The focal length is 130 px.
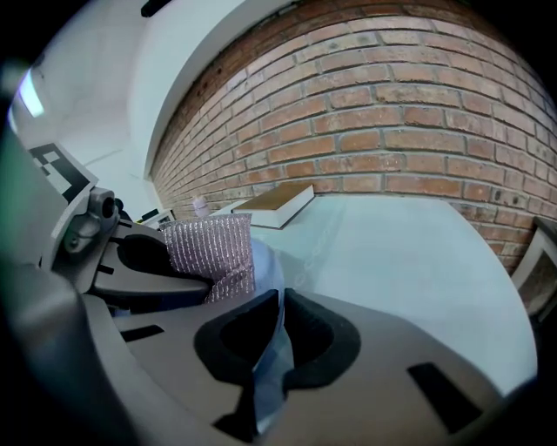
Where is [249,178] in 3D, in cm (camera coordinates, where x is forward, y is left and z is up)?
(53.9, 14.3, 19.3)

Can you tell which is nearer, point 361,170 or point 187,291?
point 187,291

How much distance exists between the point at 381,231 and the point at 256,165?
47.0cm

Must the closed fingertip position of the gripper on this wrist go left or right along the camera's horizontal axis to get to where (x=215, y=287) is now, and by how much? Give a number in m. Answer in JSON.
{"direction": "left", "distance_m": 0.067}

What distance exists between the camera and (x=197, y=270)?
0.11 m

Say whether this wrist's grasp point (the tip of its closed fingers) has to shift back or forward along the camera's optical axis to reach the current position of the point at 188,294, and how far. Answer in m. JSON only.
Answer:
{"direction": "back", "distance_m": 0.018}

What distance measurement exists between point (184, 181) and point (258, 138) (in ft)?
2.83

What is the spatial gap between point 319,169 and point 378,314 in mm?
380

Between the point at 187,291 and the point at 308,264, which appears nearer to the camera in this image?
the point at 187,291

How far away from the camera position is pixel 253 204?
1.076ft

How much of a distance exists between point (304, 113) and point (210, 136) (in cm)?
49.9

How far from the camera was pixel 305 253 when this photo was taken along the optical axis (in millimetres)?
191

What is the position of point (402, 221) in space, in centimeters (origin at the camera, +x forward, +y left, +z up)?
(19.2, -22.1, 0.3)

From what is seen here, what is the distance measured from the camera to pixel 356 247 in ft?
0.57

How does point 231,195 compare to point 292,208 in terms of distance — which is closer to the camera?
point 292,208

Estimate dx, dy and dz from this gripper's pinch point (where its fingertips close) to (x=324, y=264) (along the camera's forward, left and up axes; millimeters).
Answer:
(56, -61, -1)

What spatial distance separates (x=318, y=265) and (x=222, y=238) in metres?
0.12

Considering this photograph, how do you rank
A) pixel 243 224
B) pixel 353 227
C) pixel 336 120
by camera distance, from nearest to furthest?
pixel 243 224 < pixel 353 227 < pixel 336 120

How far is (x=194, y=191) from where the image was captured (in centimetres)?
88.0

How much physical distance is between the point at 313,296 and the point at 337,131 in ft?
1.27

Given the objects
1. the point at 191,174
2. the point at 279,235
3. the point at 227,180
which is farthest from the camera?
the point at 191,174

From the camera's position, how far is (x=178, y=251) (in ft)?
0.33

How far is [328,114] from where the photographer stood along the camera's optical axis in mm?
287

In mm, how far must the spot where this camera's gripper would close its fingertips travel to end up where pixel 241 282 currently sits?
49

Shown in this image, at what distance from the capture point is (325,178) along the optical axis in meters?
0.38

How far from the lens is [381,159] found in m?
0.28

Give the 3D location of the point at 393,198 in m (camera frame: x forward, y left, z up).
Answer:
(0.284, -0.295, 0.066)
